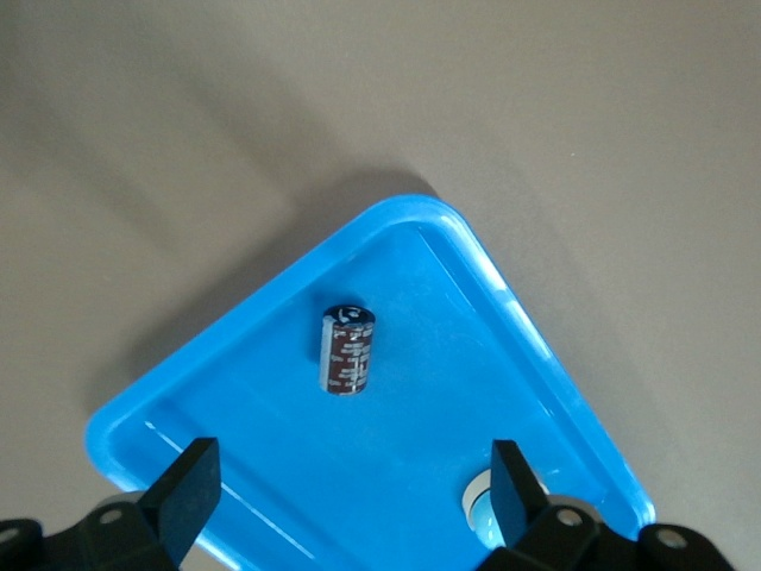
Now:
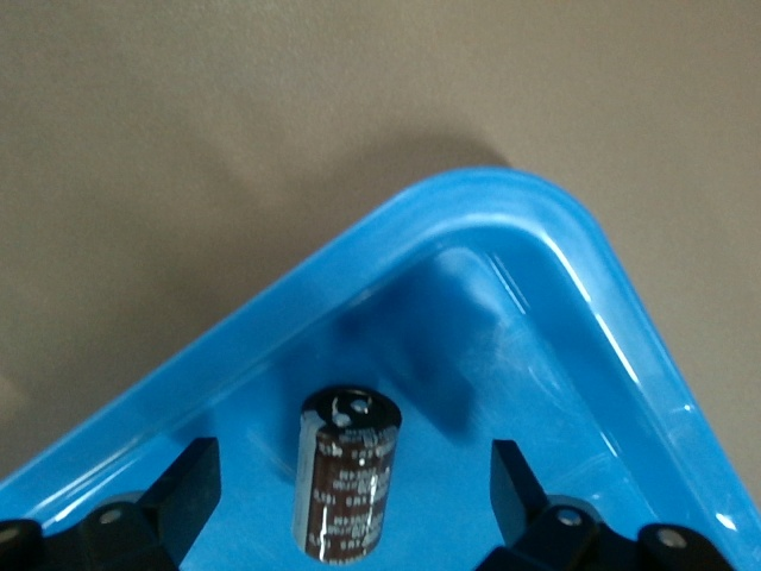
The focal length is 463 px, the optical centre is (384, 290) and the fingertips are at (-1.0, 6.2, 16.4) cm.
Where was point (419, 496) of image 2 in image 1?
[386, 368]
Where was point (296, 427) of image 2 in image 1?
[320, 325]
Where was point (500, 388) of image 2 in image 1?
[430, 305]
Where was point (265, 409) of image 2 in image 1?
[301, 319]
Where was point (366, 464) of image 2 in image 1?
[358, 340]
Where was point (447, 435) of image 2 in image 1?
[401, 333]
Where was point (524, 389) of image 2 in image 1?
[444, 306]
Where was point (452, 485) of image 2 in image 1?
[405, 361]
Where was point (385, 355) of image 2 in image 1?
[366, 288]
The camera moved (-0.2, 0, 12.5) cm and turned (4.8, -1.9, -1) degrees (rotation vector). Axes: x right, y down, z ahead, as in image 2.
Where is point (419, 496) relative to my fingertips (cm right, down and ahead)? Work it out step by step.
In image 1: (386, 368)
Lens distortion: small
With the camera's turn undone = (386, 368) rotated by (-4.8, 1.9, 1) degrees = (400, 409)
Disparity in y = 409 - 496 = -87 px
Pixels from centre = 409 - 290 = 119 px
Depth = (focal length × move down - pixels from centre × move ahead) / disparity = (463 × 0 - 119 × 12.5) / (-87) = (0 - 1487.5) / (-87) = -1487.5 / (-87) = 17.1 cm
Right of the camera = (x - centre x) × depth / focal length = (419 - 384) × 17.1 / 463 = 1.3 cm
Down from the camera = (y - centre y) × depth / focal length = (496 - 290) × 17.1 / 463 = 7.6 cm
Offset = (right, down, depth) - fingertips = (1.3, 7.6, 17.1) - (-1.0, 6.2, 16.4) = (2.3, 1.4, 0.7) cm
Is that point where the fingertips would close? maybe
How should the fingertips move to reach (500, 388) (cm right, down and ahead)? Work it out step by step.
In image 1: (430, 305)
Lens distortion: small
With the camera's turn undone = (430, 305) rotated by (-4.8, 1.9, 1) degrees = (445, 345)
Disparity in x = 445 - 500 = -55 px
Pixels from centre = 445 - 384 = 61 px
Depth = (focal length × move right - pixels from centre × move ahead) / disparity = (463 × (-0.2) - 61 × 12.5) / (-55) = (-92.6 - 762.5) / (-55) = -855.1 / (-55) = 15.5 cm
Right of the camera = (x - centre x) × depth / focal length = (500 - 384) × 15.5 / 463 = 3.9 cm
Down from the camera = (y - centre y) × depth / focal length = (388 - 290) × 15.5 / 463 = 3.3 cm
Offset = (right, down, depth) - fingertips = (3.9, 3.3, 15.5) - (-1.0, 6.2, 16.4) = (4.9, -2.9, -0.9) cm
Is that point where the fingertips would close? no
